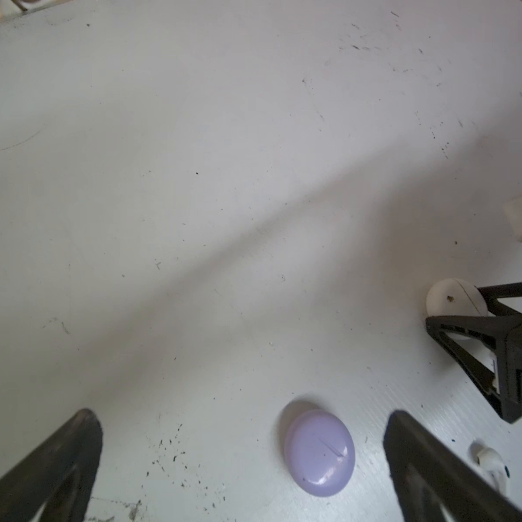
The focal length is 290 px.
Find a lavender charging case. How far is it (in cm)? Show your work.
Location: (319, 452)
Edge pixels: (288, 469), (351, 437)
Span in the image = sqrt((351 - 288)^2 + (469 - 437)^2) = 71 px
True span: about 4.9 cm
Distance from the camera = focal length * true span / span in the image = 290 * 4.9 / 71 = 20.0 cm
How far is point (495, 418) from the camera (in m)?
0.241
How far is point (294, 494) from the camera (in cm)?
20.6
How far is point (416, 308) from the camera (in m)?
0.264
